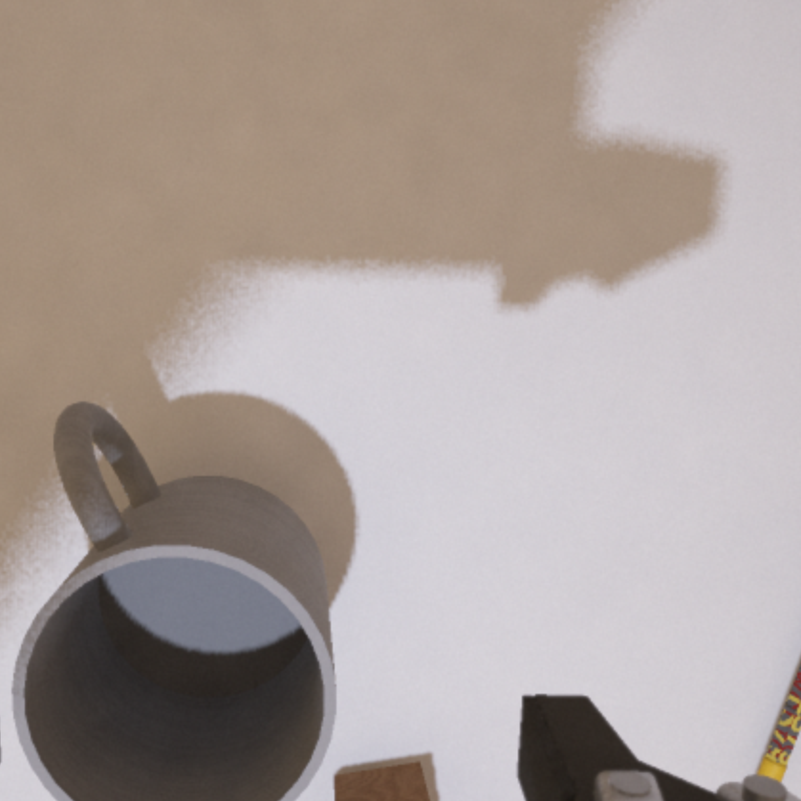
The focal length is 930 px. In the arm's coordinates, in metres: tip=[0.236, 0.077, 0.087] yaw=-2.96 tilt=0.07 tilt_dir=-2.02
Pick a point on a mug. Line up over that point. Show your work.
Mug: pixel (176, 652)
Going straight down, the gripper lands at: (282, 482)
Offset right in the picture ≈ -0.035 m
Offset up in the picture ≈ -0.060 m
Picture right, in the arm's axes = (cos(yaw), sin(yaw)) = (cos(-2.96), sin(-2.96)) = (-0.984, -0.181)
Picture up, in the arm's axes = (-sin(yaw), cos(yaw)) = (0.181, -0.984)
Move = offset right × picture right + offset up × picture up = -0.035 × (-0.984, -0.181) + (-0.060) × (0.181, -0.984) = (0.024, 0.065) m
Target = tip + move = (0.236, 0.077) + (0.024, 0.065) = (0.260, 0.142) m
Length of the move = √(0.024² + 0.065²) = 0.069 m
Already lined up (within 0.02 m)? 0.069 ≥ 0.02, so no
